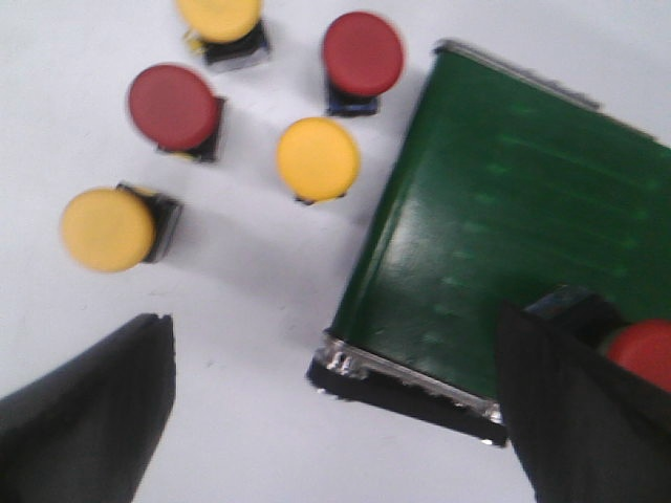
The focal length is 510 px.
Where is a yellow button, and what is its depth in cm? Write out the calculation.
Position in the image: (108, 233)
Edges: (107, 189), (107, 271)
Apparent size = 271 - 189 = 82 px
True size ≈ 3.6 cm
Depth = focal length · true size / apparent size = 510 · 3.6 / 82 = 22.4 cm
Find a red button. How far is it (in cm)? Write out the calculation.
Position in the image: (362, 51)
Edges: (323, 53), (403, 53)
Apparent size = 403 - 323 = 80 px
True size ≈ 3.6 cm
Depth = focal length · true size / apparent size = 510 · 3.6 / 80 = 22.9 cm
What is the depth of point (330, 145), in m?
0.23
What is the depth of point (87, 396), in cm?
7.6
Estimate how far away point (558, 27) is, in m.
0.32
